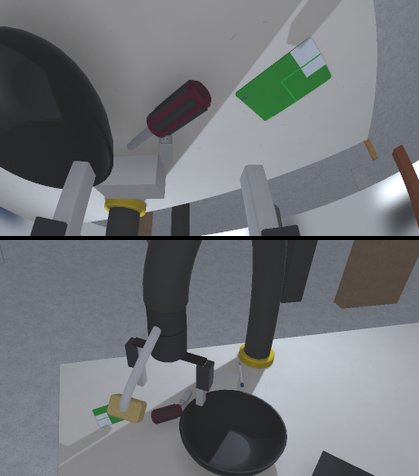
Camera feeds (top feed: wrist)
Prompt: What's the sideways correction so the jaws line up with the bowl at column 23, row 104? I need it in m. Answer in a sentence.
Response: The off-center distance of the bowl at column 23, row 104 from the gripper centerline is 0.167 m to the left.

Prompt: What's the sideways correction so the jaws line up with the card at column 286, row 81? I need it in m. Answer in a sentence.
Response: The off-center distance of the card at column 286, row 81 from the gripper centerline is 0.104 m to the right.

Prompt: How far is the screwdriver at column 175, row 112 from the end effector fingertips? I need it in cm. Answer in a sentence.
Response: The screwdriver at column 175, row 112 is located 4.9 cm from the end effector's fingertips.

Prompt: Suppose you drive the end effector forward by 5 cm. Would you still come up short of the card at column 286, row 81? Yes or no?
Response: yes

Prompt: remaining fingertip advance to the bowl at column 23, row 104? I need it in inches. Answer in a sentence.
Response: To be level with the bowl at column 23, row 104, the gripper must still advance 2.7 in.

